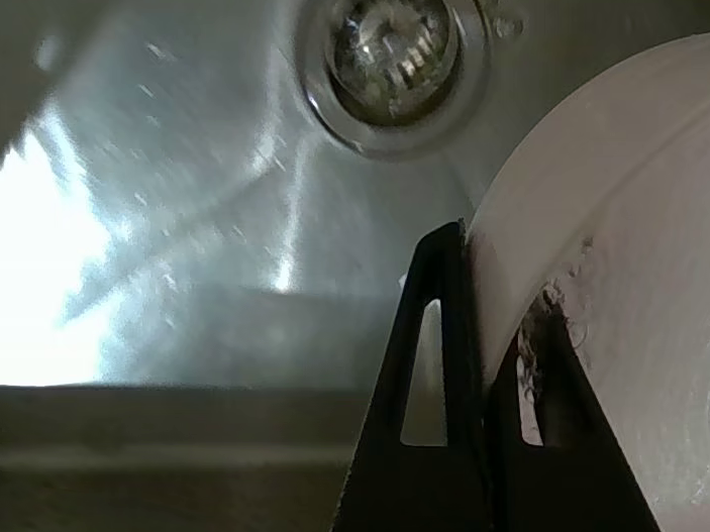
[INFO] the drain strainer located at (393, 41) to the steel sink located at (157, 210) straight line (centimetres): 16.0
[INFO] depth at the drain strainer located at (393, 41) (centimetres): 37.1
[INFO] the steel sink located at (157, 210) observed depth (centimetres): 36.2
[INFO] camera proximity pixel (633, 365) vs pixel (268, 402): pixel (633, 365)
